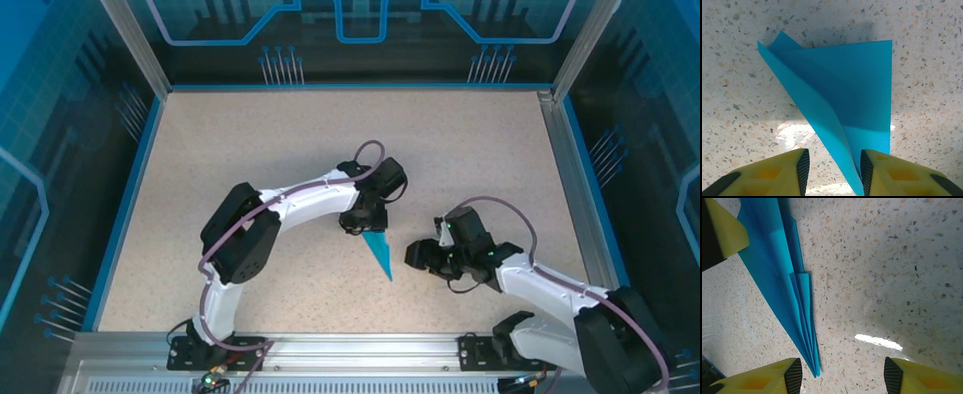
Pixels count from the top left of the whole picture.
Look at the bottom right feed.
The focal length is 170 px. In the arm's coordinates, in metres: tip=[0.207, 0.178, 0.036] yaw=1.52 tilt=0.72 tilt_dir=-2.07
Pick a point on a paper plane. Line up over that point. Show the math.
Paper plane: at (784, 284)
Spot straight below the gripper: (870, 347)
Offset right in the picture: about -0.086 m
Offset up in the picture: about 0.041 m
Picture right, in the arm's axes = (cos(yaw), sin(yaw)) = (cos(1.52), sin(1.52)) = (0.051, 0.999)
Picture up, in the arm's axes = (-sin(yaw), cos(yaw)) = (-0.999, 0.051)
Move = offset right * picture right + offset up * picture up = -0.086 * (0.051, 0.999) + 0.041 * (-0.999, 0.051) = (-0.045, -0.084) m
New position = tip + move = (0.207, 0.178) + (-0.045, -0.084) = (0.162, 0.094) m
Length of the move = sqrt((-0.045)^2 + (-0.084)^2) = 0.095 m
Lined up already (within 0.02 m)? 0.095 >= 0.02, so no
